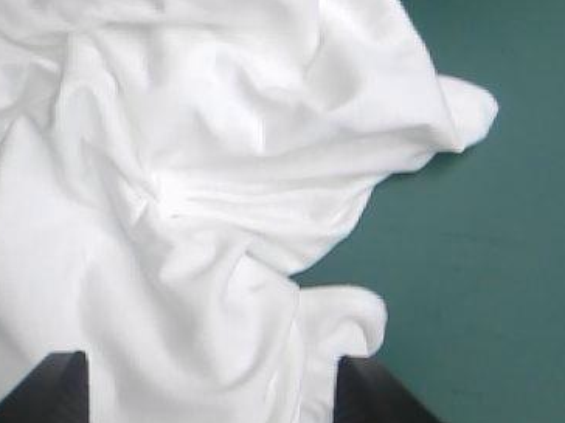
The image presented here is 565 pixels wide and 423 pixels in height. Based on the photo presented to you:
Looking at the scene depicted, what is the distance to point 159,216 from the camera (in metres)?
0.306

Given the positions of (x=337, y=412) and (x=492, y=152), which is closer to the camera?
(x=337, y=412)

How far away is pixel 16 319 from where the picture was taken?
28.2cm

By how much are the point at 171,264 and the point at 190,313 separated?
0.070ft

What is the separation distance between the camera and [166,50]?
11.77 inches

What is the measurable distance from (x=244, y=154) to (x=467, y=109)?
0.102 m

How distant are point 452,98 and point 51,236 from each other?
0.182 m

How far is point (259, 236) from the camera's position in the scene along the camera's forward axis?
32.4cm

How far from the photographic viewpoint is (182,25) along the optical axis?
1.010 feet

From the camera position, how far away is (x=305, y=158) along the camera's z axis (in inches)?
12.88

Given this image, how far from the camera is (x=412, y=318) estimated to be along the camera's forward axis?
13.35 inches

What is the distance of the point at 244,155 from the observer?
0.319 meters

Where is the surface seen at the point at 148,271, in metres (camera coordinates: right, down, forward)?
(-0.053, 0.024, 0.297)

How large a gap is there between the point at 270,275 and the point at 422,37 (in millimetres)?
132

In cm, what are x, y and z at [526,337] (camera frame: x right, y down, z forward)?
(10.2, 5.3, 33.7)

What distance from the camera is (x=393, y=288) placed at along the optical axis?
341mm

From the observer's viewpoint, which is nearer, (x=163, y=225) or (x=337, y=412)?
(x=337, y=412)

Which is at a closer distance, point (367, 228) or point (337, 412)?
point (337, 412)

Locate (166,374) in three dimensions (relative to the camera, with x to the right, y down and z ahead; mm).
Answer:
(-43, 60, 281)

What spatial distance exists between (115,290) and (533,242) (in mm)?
179

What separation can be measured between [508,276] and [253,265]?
112 mm
